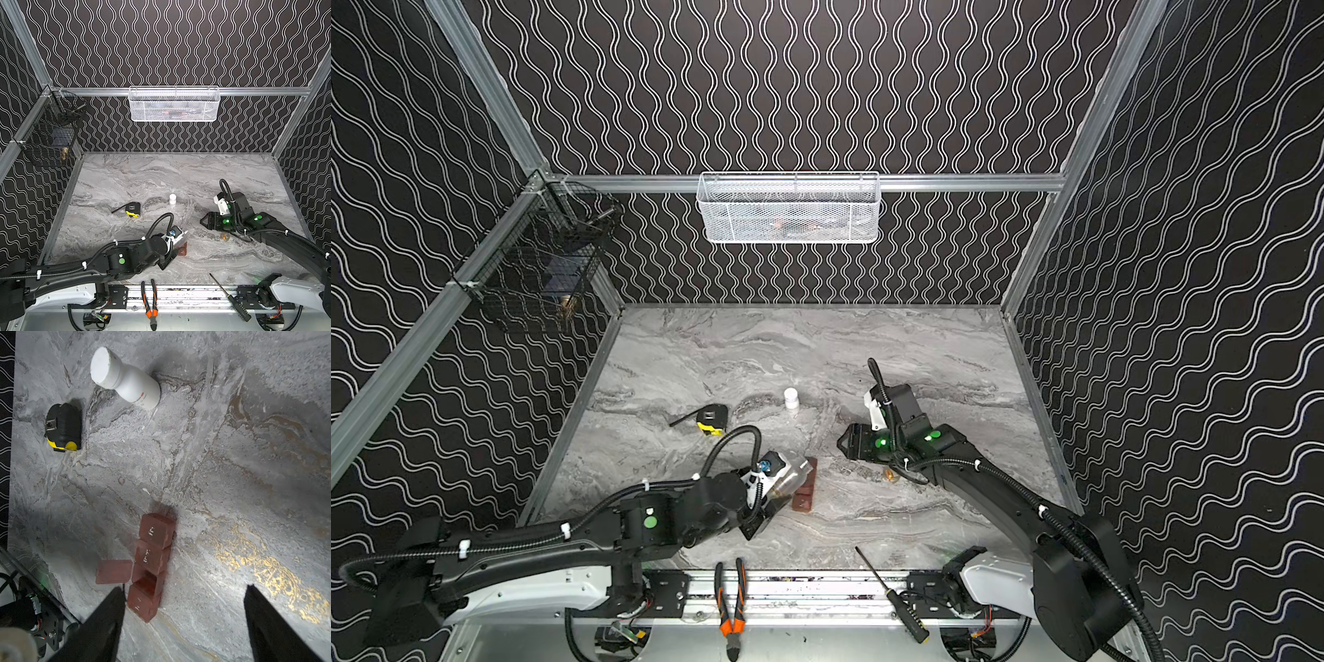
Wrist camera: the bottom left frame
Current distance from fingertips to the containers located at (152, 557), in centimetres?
12.1
